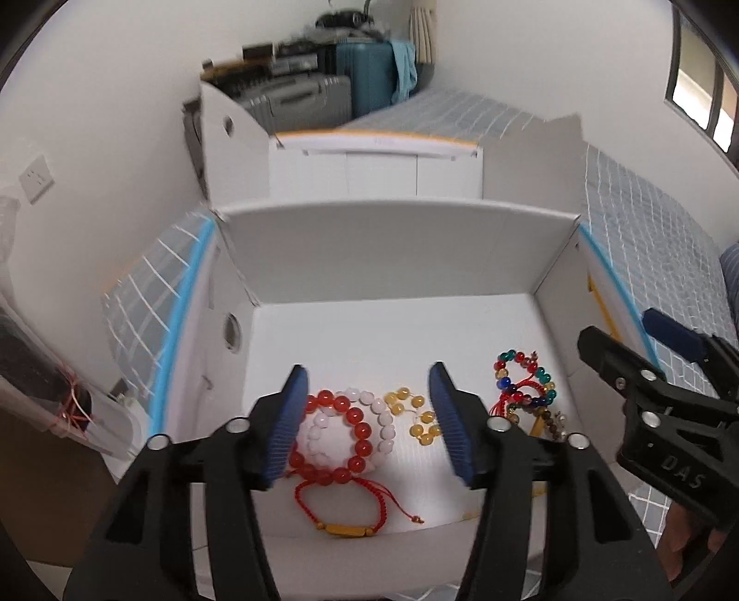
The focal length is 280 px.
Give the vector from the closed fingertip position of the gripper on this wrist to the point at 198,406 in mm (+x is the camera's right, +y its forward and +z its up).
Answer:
(-104, 14, -28)

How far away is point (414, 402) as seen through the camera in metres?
0.230

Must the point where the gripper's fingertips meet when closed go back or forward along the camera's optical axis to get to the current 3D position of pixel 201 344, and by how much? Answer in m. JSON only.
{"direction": "forward", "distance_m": 0.029}

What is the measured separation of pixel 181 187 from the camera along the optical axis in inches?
25.36

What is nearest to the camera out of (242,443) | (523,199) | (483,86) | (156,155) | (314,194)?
(242,443)

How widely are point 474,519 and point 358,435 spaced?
12.5 centimetres

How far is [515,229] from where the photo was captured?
0.227 metres

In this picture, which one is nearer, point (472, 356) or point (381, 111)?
point (472, 356)

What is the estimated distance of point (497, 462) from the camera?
0.061 m

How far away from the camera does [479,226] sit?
22.4 cm

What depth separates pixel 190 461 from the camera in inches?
2.44

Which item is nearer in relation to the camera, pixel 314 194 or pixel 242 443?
pixel 242 443

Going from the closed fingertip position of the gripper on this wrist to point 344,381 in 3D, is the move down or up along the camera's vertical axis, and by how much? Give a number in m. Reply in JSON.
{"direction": "down", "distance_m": 0.032}

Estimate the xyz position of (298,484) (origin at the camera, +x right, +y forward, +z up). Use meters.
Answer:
(-0.055, 0.187, -0.142)

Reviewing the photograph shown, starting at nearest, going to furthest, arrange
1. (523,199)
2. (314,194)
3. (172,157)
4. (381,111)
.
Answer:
(523,199) < (314,194) < (172,157) < (381,111)

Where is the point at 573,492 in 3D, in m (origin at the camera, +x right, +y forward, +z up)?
(0.050, 0.044, -0.046)

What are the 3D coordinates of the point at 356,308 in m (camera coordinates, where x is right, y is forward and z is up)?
(-0.012, 0.285, -0.004)

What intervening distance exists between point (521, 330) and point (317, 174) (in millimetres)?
348

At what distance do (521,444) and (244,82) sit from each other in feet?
2.737

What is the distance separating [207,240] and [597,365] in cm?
24.6

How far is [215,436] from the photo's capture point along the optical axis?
67 mm

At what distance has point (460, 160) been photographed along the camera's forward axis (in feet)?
1.329

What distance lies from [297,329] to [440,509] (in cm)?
20.8

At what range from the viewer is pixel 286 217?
0.658 feet

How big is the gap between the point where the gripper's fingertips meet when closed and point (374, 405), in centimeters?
10.3

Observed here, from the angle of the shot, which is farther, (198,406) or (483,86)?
(483,86)

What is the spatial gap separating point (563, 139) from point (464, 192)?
20.9cm
